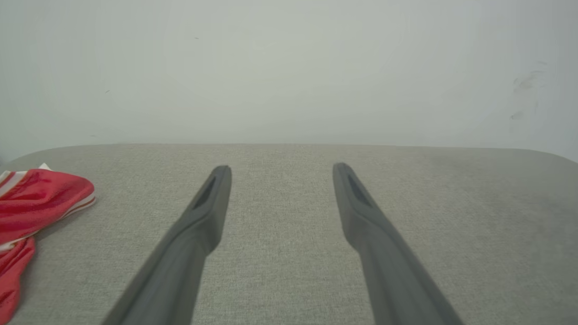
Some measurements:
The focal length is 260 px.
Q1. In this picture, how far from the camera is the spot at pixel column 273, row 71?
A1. 57.6 centimetres

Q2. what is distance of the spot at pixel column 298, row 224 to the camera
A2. 28.3 centimetres

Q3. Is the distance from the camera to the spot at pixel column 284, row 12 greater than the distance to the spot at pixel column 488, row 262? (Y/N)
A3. Y

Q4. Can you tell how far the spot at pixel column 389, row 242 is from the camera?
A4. 6.7 centimetres

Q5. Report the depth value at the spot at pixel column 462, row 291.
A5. 22.5 centimetres

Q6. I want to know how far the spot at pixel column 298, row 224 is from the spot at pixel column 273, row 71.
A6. 40.5 centimetres

